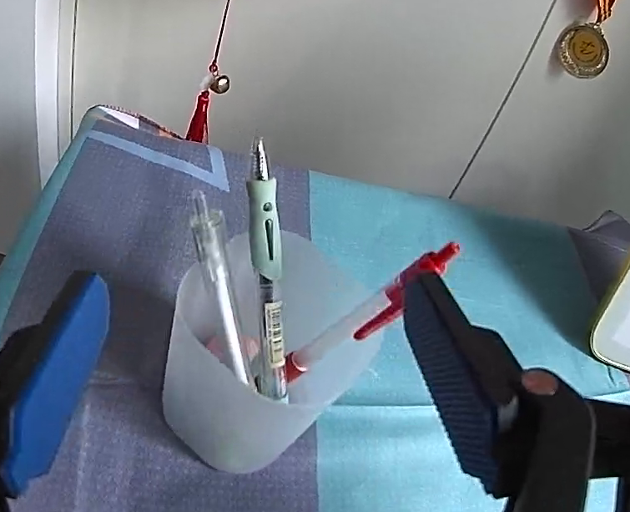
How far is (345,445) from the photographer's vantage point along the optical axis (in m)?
0.258

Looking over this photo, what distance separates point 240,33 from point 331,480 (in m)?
0.456

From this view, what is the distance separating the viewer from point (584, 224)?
0.735 metres

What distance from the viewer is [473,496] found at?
256 millimetres

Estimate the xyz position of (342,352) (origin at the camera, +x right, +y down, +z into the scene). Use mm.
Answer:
(10, 36, 188)

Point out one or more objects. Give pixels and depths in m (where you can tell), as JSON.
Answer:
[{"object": "pale green pen", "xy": [266, 235], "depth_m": 0.191}, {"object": "translucent cup", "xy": [259, 378]}, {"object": "red cap", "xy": [424, 267]}, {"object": "white cabinet doors", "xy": [426, 2], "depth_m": 0.486}, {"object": "clear pen", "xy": [219, 279]}]

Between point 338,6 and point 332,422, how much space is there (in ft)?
1.364

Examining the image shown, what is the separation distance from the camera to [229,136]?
0.621 metres

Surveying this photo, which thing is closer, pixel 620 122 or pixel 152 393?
pixel 152 393

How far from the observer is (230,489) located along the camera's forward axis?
0.225 meters

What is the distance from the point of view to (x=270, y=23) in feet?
1.661

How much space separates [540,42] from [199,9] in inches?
15.49

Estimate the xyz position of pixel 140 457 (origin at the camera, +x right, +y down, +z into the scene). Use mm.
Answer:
(-78, 98, 219)

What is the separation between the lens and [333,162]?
64.8 cm

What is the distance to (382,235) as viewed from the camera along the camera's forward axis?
1.213ft

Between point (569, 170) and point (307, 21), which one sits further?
point (569, 170)

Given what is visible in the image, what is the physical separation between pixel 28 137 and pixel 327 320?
52.6 cm

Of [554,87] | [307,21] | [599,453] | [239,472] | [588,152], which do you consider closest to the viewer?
[599,453]
